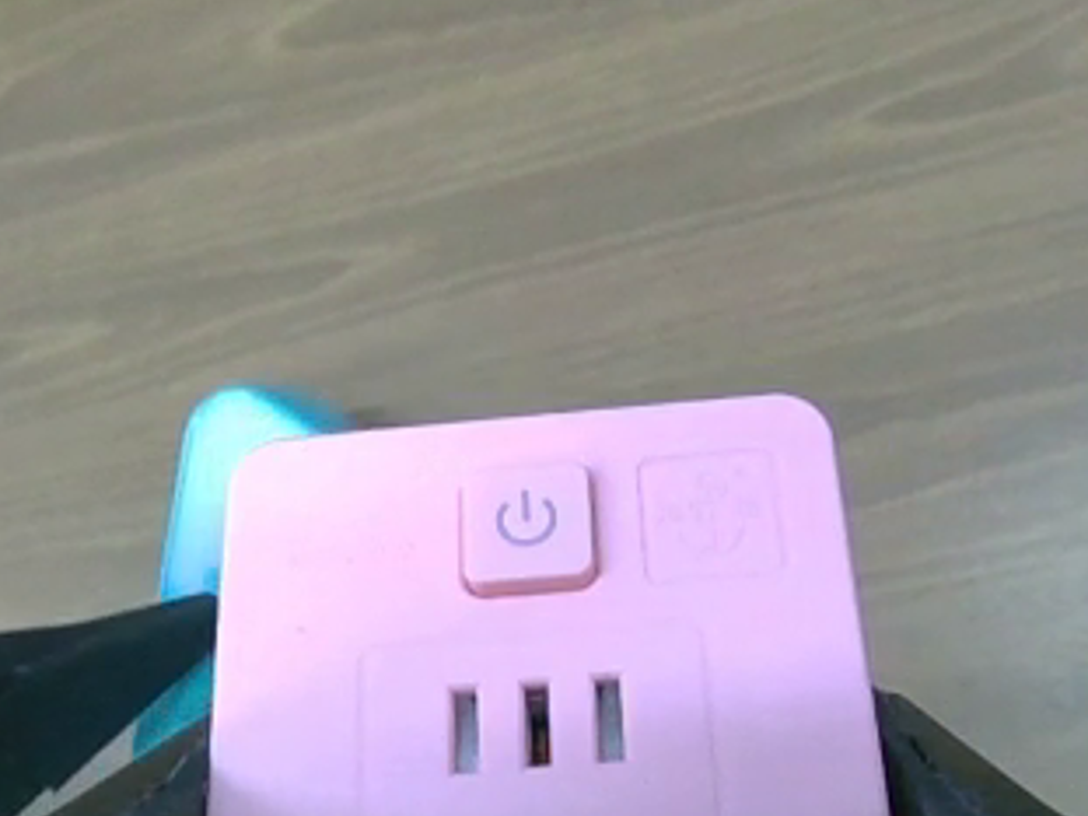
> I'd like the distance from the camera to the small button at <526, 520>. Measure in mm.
125 millimeters
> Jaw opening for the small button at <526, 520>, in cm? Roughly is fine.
1 centimeter
